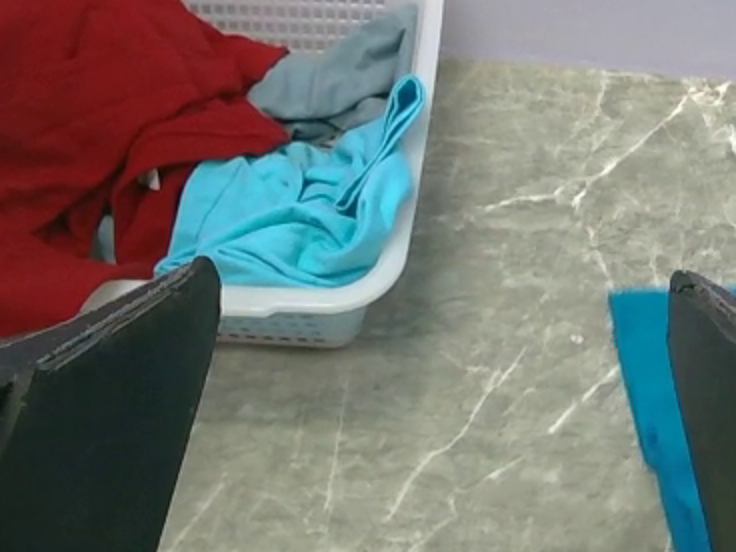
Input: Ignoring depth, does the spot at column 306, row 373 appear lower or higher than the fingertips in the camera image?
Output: lower
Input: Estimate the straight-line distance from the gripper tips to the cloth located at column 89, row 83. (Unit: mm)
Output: ~395 mm
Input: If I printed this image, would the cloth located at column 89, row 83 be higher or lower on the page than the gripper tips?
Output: higher
